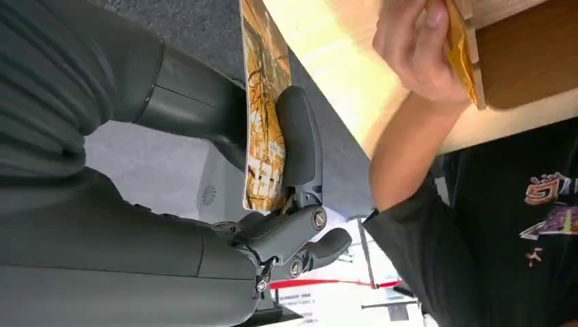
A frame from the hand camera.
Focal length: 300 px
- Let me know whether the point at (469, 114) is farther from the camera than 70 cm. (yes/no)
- no
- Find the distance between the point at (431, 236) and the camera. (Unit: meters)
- 0.497 m
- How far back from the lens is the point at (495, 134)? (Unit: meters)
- 0.509 m
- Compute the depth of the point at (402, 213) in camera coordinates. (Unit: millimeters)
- 493 mm
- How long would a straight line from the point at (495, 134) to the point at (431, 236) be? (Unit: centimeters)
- 21.0 cm
